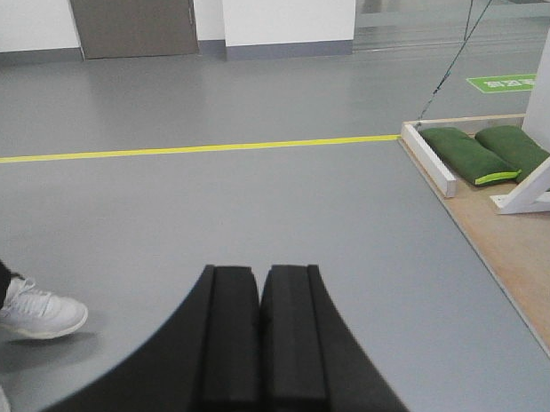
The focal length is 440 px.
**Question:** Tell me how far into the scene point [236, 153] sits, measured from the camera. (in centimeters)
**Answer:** 201.0

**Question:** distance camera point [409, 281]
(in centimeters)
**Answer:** 131.3

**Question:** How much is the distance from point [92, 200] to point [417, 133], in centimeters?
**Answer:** 138.0

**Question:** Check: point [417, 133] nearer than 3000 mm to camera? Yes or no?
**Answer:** yes

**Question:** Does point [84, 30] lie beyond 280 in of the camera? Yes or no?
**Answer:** no

